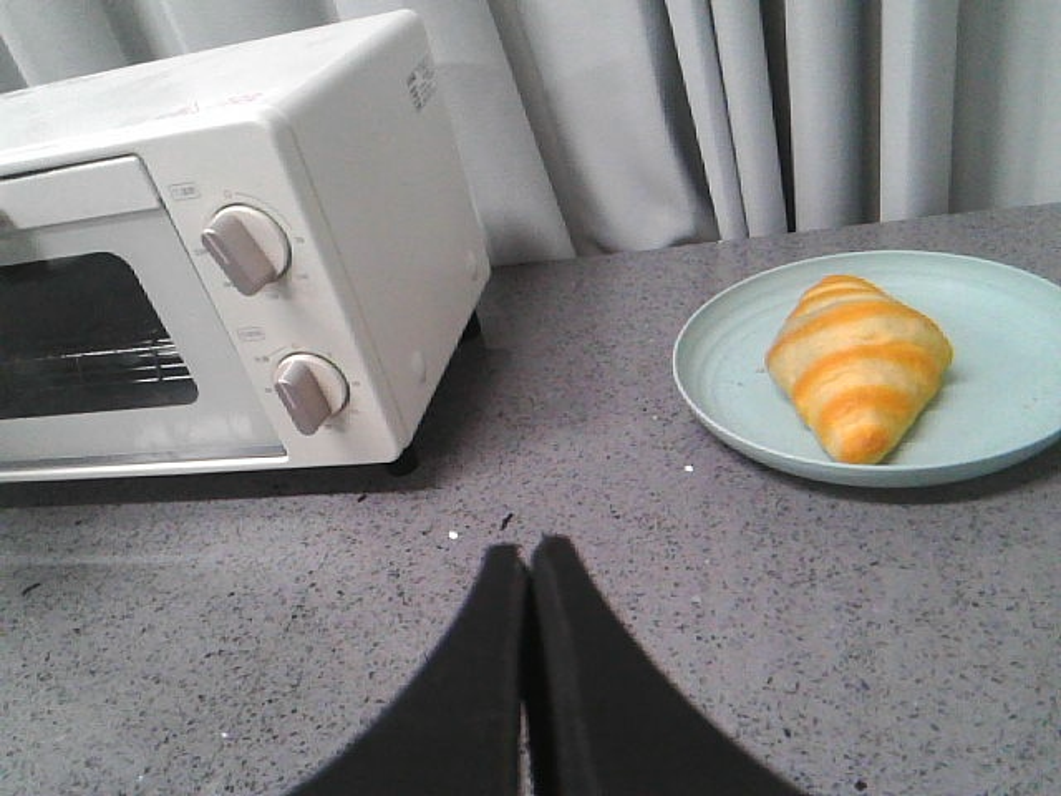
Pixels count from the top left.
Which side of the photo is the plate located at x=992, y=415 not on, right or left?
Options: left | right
left
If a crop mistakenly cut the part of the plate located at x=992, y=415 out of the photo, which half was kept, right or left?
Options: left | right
left
